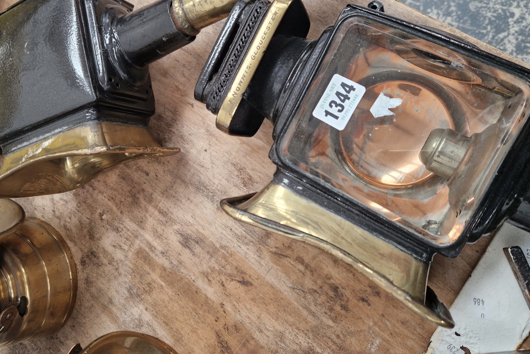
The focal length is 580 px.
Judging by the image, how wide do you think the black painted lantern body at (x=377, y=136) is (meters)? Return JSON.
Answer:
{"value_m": 0.200}
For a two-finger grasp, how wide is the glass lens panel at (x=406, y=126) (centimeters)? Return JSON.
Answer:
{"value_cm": 15.1}
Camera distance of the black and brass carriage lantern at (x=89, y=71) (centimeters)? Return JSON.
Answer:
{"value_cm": 55.5}
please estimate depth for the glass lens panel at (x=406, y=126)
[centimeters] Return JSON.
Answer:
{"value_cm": 51.2}
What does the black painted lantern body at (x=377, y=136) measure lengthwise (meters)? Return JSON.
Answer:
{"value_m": 0.280}
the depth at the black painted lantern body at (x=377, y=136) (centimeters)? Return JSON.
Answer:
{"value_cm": 51.7}
